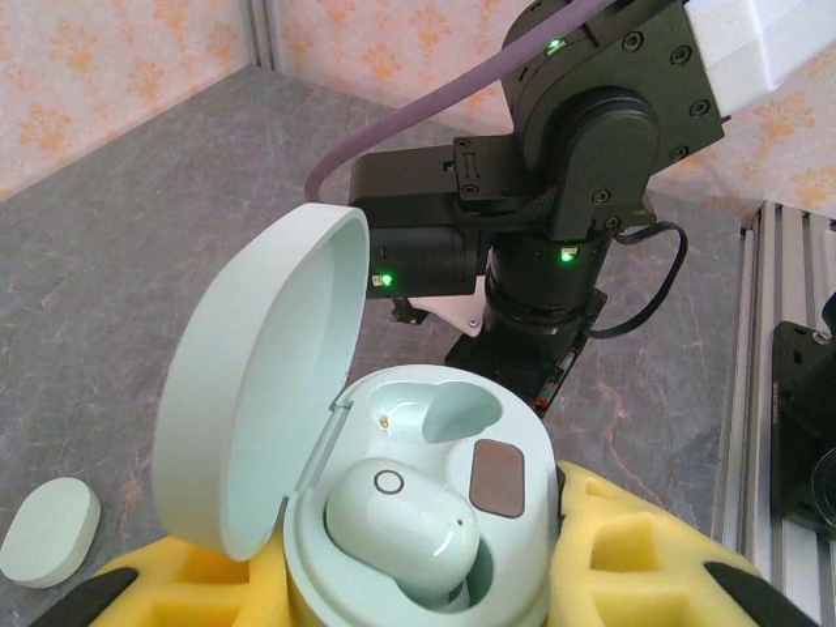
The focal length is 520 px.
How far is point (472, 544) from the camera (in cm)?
6.6
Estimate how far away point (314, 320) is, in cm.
9.5
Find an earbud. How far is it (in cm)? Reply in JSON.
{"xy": [401, 523], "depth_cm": 6.5}
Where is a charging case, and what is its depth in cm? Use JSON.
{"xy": [259, 431], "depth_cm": 7.5}
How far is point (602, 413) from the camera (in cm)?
40.4
